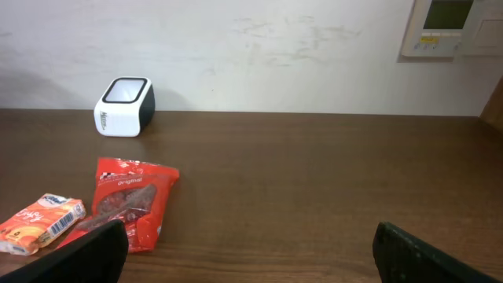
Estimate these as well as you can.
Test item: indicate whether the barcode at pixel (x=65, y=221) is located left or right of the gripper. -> Left, I think.
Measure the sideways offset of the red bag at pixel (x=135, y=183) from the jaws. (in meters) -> I'd say 0.149 metres to the left.
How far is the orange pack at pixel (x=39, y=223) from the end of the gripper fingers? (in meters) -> 0.296 metres in a straight line.
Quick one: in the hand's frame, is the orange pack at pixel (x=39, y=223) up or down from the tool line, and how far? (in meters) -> Move the gripper 0.126 metres down.
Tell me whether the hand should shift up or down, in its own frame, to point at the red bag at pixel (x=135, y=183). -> Shift down.
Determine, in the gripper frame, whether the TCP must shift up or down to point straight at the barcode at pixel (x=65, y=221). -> Shift down.
